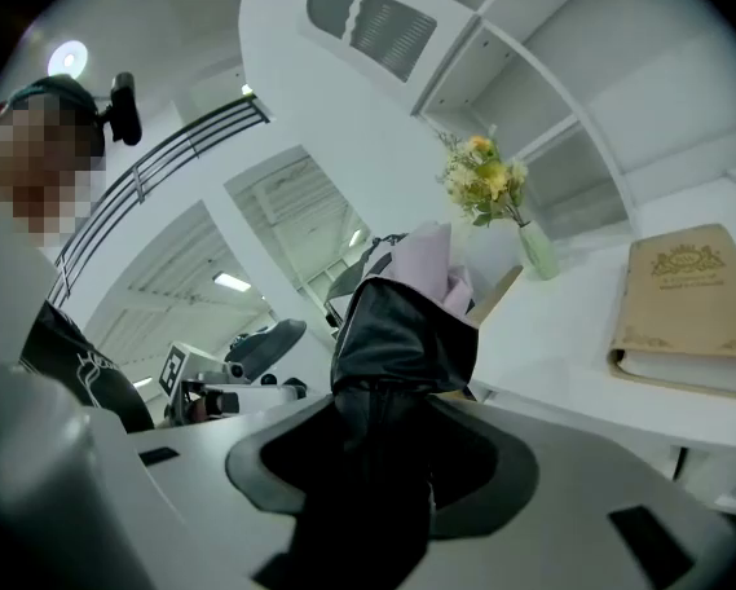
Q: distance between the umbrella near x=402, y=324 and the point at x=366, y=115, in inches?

approx. 49.0 inches

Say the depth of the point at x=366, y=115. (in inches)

approx. 33.3 inches

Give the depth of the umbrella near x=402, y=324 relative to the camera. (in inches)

approx. 4.1 inches

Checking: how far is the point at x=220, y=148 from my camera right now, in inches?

approx. 50.8 inches

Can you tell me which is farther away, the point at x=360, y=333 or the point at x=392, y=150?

the point at x=392, y=150

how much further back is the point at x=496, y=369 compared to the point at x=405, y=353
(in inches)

approx. 6.5 inches

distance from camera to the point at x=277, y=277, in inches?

approx. 54.7 inches

